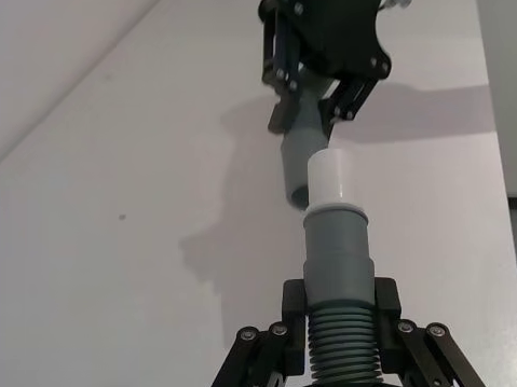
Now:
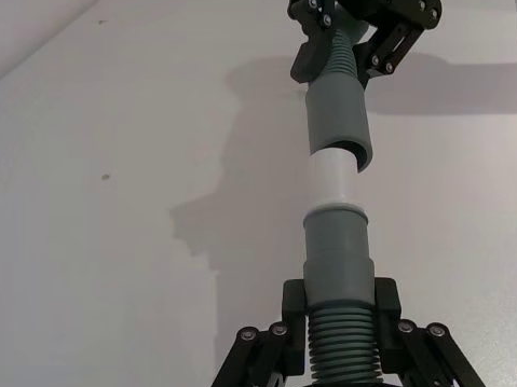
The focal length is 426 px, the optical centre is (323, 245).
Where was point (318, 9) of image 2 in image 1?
[285, 77]
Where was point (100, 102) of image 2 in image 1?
[112, 151]
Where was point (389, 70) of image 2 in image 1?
[350, 117]
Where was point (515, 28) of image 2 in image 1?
[479, 52]
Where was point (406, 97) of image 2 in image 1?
[380, 126]
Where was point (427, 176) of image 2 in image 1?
[400, 197]
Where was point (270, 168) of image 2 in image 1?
[262, 200]
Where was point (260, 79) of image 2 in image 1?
[250, 119]
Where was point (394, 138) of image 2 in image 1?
[370, 165]
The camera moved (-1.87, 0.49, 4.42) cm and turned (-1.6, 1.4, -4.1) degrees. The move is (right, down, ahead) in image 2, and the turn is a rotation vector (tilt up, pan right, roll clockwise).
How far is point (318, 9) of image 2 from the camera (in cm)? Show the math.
Same point in image 1: (285, 77)
Lens distortion: small
Corrected for the turn = (285, 77) rotated by (1.6, -1.4, 4.1) degrees = (287, 60)
Disparity in y = 60 − 9 = 51 px
Pixels from centre = 60 − 245 = -185 px
Depth = (focal length × move down − pixels from centre × move ahead) ÷ disparity = (426 × 0.49 − (-185) × 4.42) ÷ 51 = (208.74 − (-817.7)) ÷ 51 = 1026.44 ÷ 51 = 20.1 cm
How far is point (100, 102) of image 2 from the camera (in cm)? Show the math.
Same point in image 1: (112, 151)
Lens distortion: small
Corrected for the turn = (112, 151) rotated by (1.6, -1.4, 4.1) degrees = (105, 122)
Disparity in y = 122 − 102 = 20 px
Pixels from centre = 122 − 245 = -123 px
Depth = (focal length × move down − pixels from centre × move ahead) ÷ disparity = (426 × 0.49 − (-123) × 4.42) ÷ 20 = (208.74 − (-543.66)) ÷ 20 = 752.4 ÷ 20 = 37.6 cm
